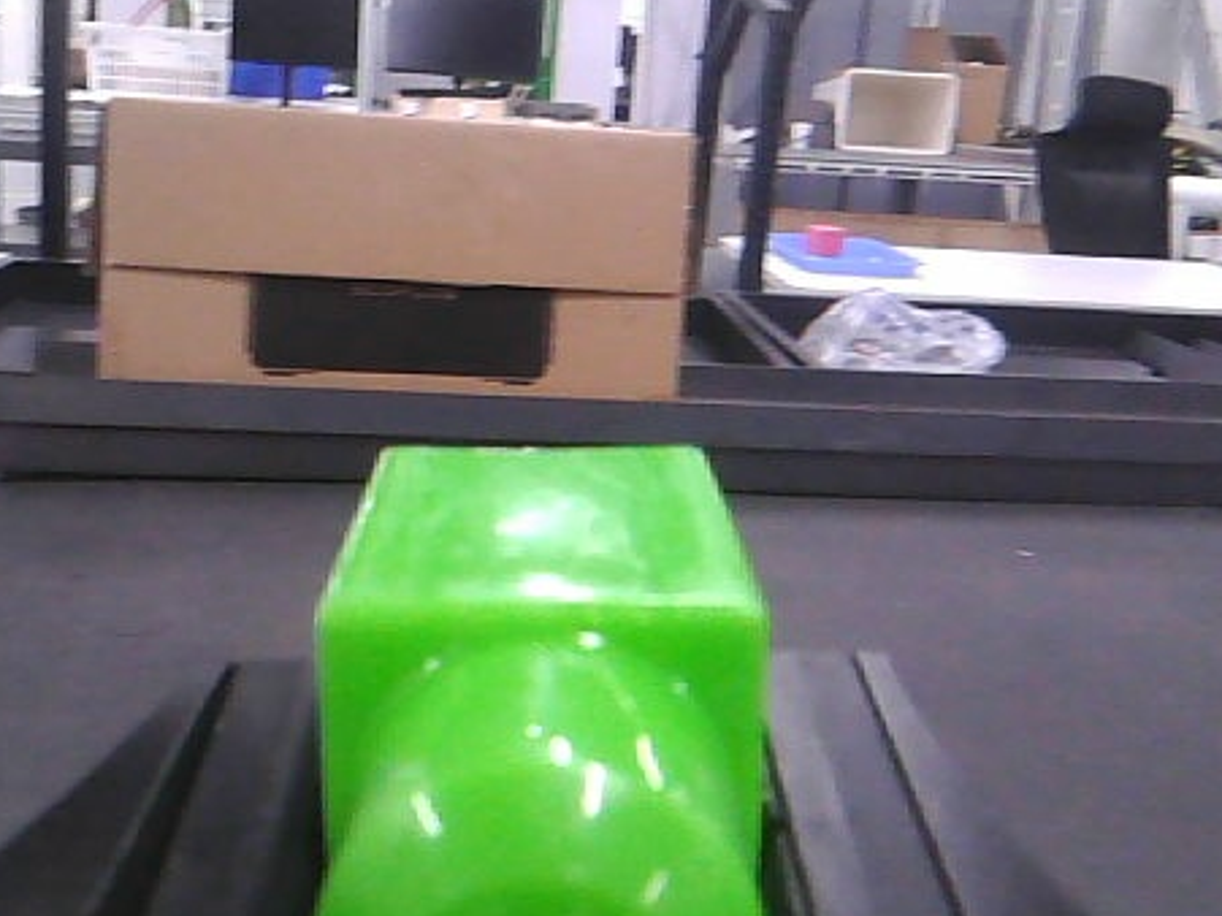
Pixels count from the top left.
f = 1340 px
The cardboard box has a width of 204 millimeters.
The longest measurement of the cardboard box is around 434 millimeters.
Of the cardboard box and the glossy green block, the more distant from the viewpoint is the cardboard box.
